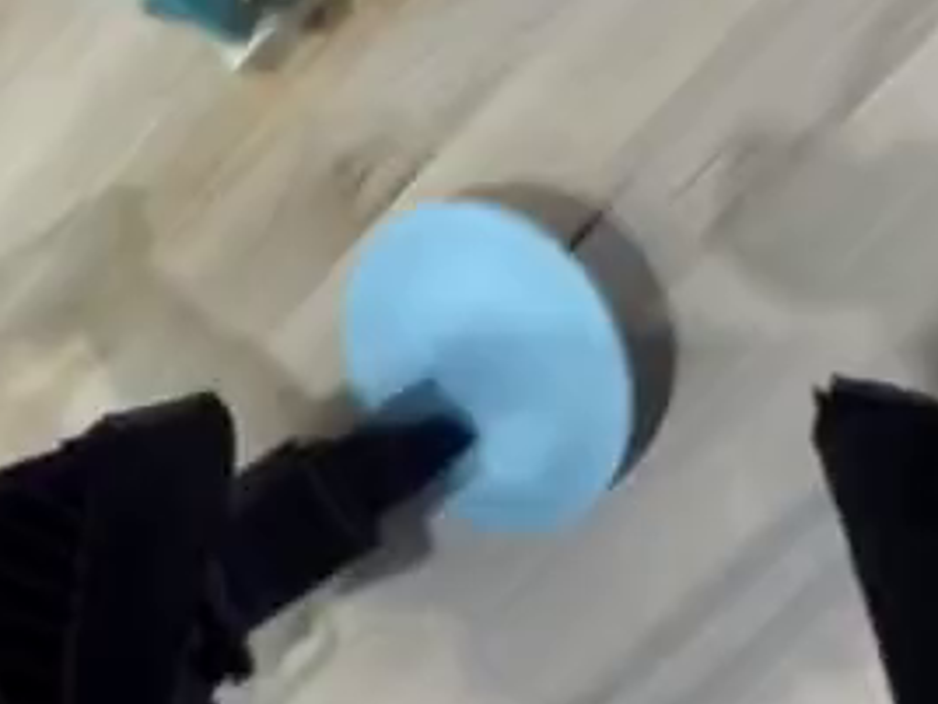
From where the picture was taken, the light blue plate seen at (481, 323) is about 42.7 cm away.
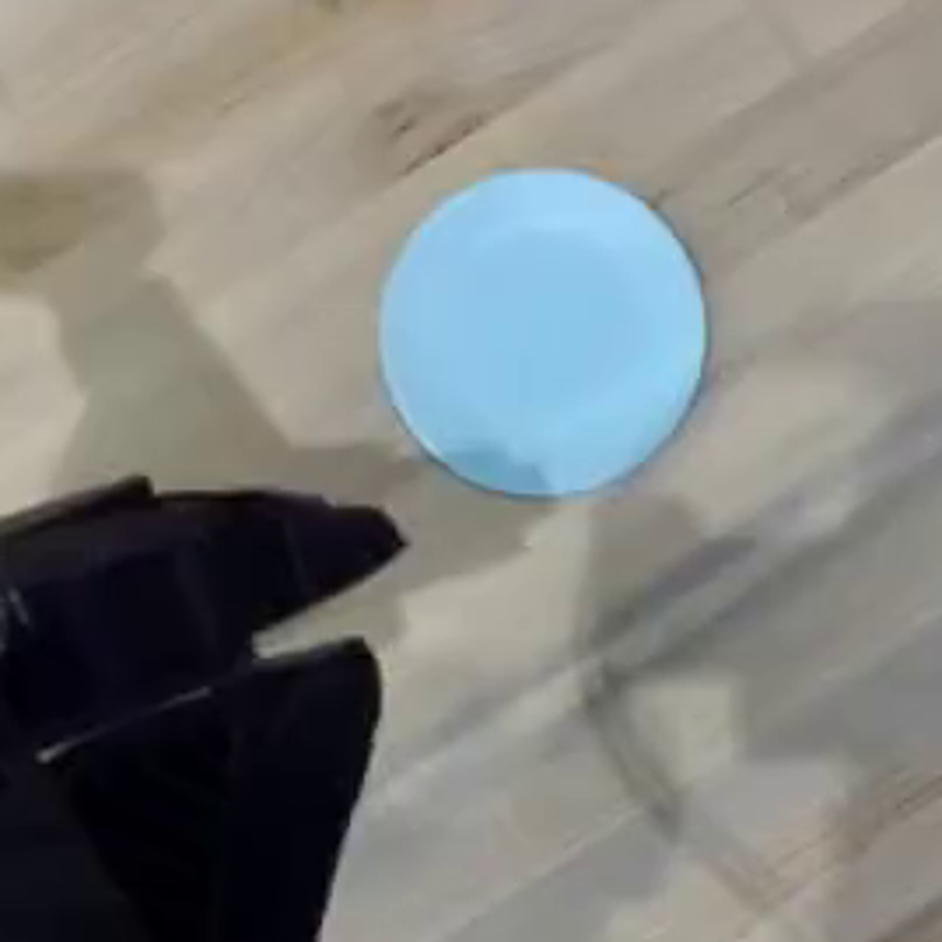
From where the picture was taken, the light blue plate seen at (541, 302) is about 45.2 cm away.
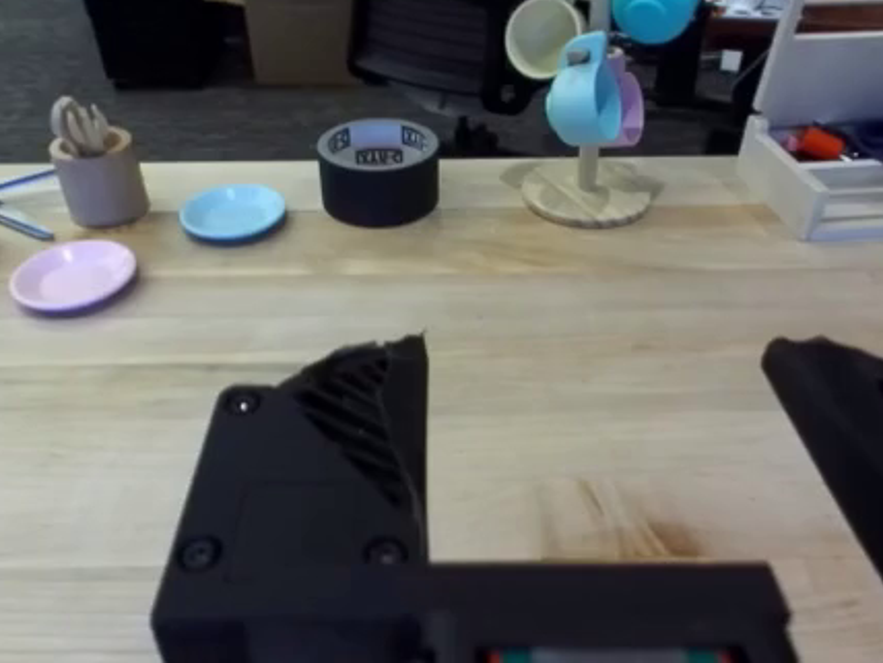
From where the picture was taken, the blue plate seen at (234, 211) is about 58.9 cm away.
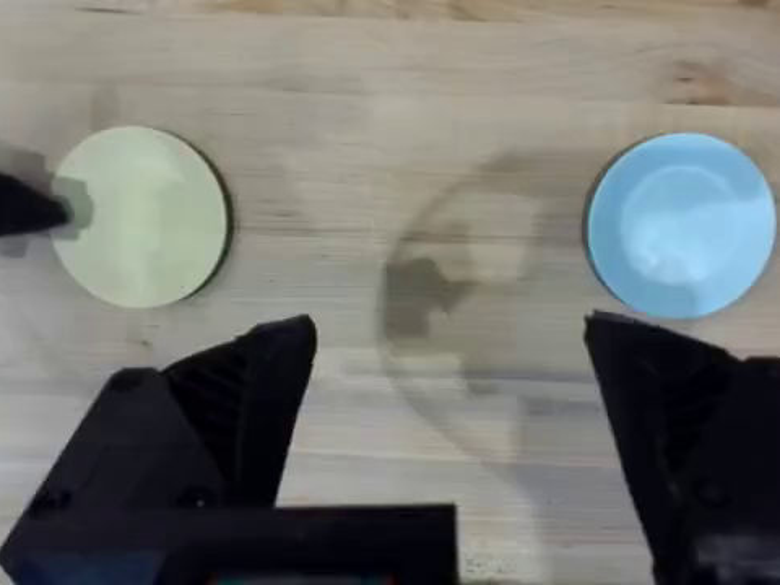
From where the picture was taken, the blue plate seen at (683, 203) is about 36.9 cm away.
